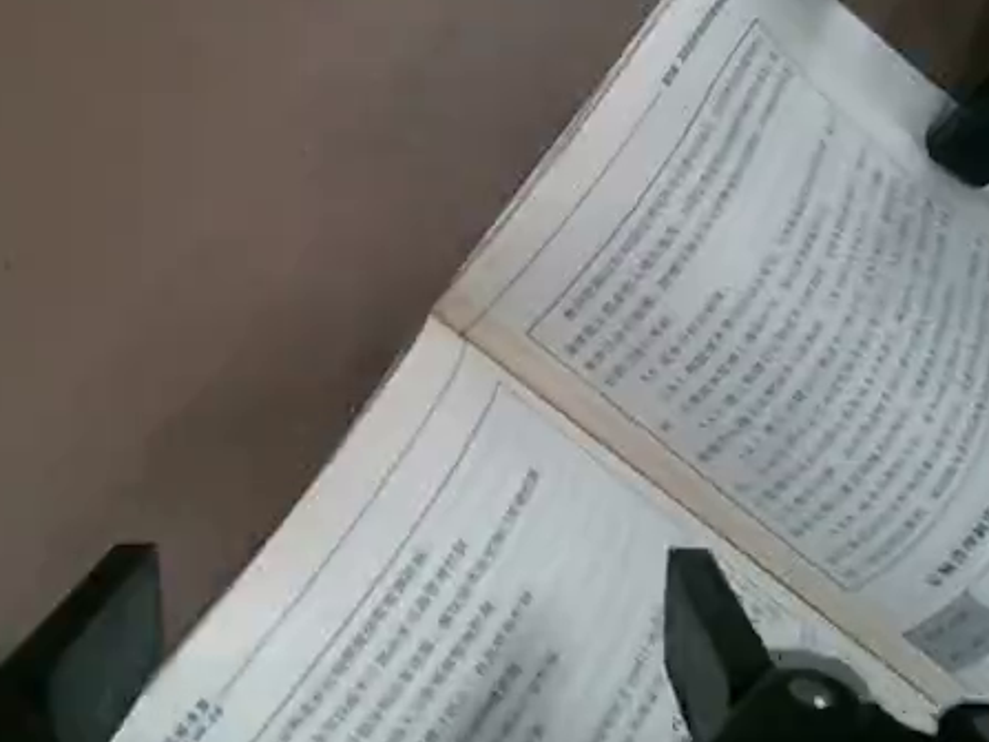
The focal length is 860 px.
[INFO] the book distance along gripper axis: 2.9 in
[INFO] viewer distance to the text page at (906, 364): 9.1 in
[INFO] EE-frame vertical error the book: up 1.1 in
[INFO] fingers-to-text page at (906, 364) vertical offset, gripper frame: up 0.7 in
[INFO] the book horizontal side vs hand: right
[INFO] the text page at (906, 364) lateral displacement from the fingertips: right 5.0 in
